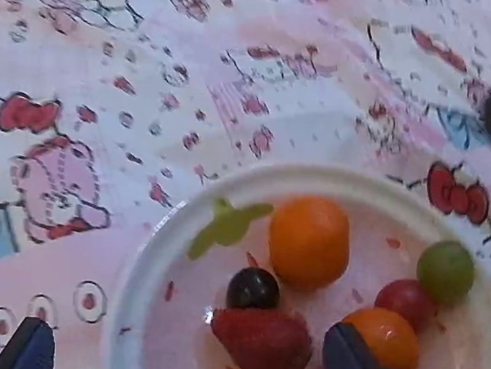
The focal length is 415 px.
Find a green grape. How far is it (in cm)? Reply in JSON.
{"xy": [446, 269], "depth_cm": 17.2}
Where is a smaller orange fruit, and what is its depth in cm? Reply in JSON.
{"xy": [386, 338], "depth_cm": 15.0}
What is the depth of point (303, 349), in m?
0.160
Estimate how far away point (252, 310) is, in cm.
17.2
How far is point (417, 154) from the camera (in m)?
0.220
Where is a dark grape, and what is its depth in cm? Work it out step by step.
Location: (251, 289)
Endpoints: (227, 288), (279, 288)
Apparent size = 279 − 227 = 52 px
Physical size ≈ 2.4 cm
Depth = focal length × physical size / apparent size = 415 × 2.4 / 52 = 19.2 cm
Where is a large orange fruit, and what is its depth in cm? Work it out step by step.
Location: (309, 242)
Endpoints: (308, 194), (308, 292)
Apparent size = 292 − 194 = 98 px
Physical size ≈ 4.5 cm
Depth = focal length × physical size / apparent size = 415 × 4.5 / 98 = 19.1 cm
